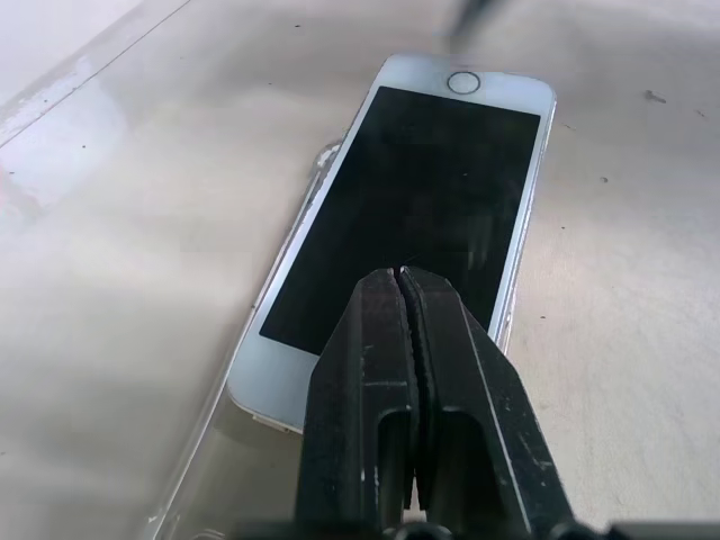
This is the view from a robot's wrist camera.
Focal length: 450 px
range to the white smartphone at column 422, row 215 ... 11.9 cm.
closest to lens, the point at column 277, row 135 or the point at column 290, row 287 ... The point at column 290, row 287.
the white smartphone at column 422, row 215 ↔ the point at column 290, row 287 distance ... 4.0 cm.
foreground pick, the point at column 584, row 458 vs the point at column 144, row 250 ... The point at column 584, row 458.
